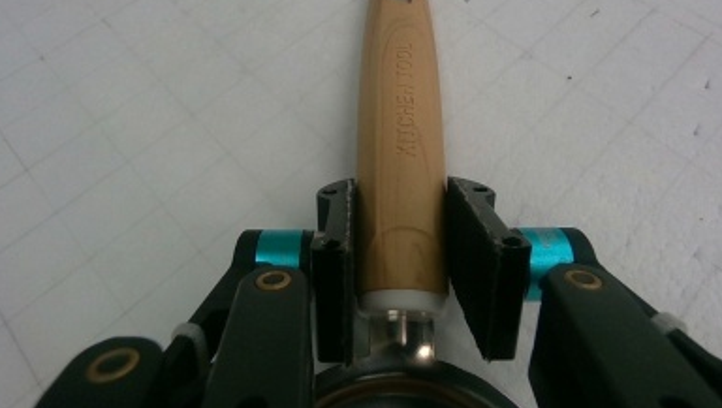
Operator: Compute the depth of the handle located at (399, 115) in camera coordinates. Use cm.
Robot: 9.7
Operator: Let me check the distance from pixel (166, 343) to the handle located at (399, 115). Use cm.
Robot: 8.1
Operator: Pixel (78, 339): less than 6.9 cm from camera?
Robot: no
